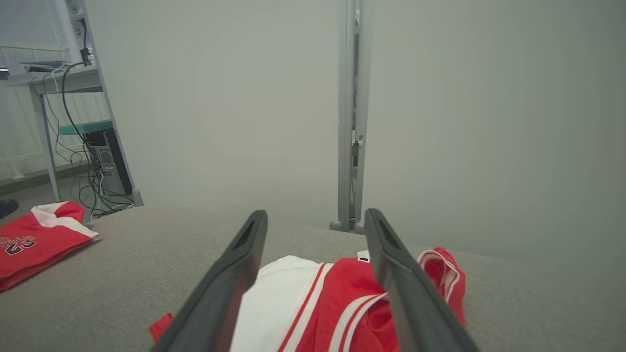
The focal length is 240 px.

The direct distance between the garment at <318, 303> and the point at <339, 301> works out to 0.9 inches.
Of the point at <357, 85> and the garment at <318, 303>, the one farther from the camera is the point at <357, 85>.
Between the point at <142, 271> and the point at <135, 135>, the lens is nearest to the point at <142, 271>.
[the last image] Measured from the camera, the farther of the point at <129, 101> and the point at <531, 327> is the point at <129, 101>.
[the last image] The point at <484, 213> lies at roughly 22.5 inches from the camera.
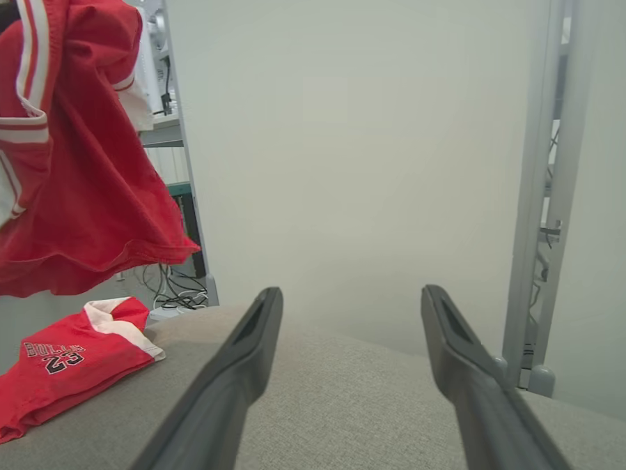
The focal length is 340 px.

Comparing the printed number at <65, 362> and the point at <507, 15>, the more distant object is the point at <507, 15>.
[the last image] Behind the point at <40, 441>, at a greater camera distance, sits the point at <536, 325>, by 8.7 inches.
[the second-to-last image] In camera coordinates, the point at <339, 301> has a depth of 7.9 inches.
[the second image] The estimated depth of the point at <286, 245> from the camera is 34.8 inches.
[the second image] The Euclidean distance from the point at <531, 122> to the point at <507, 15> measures 6.1 inches.
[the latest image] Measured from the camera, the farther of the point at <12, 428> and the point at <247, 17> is the point at <247, 17>.
